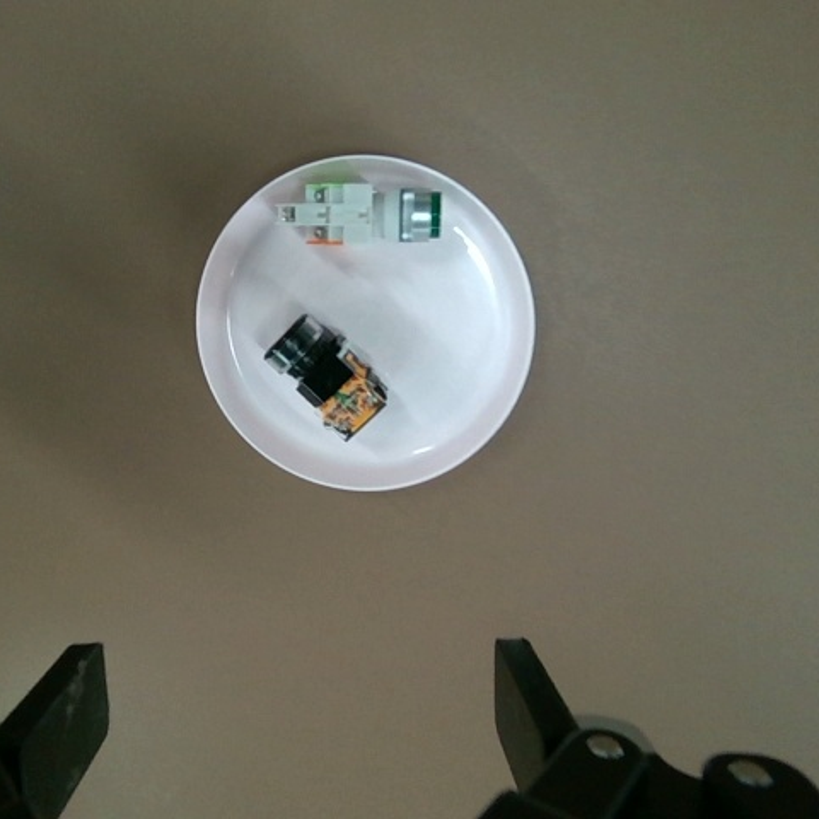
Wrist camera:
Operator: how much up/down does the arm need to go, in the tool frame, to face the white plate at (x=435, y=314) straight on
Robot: Up 8.9 centimetres
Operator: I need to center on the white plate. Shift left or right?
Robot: Right
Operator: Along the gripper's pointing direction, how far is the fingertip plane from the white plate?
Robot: 21.0 centimetres
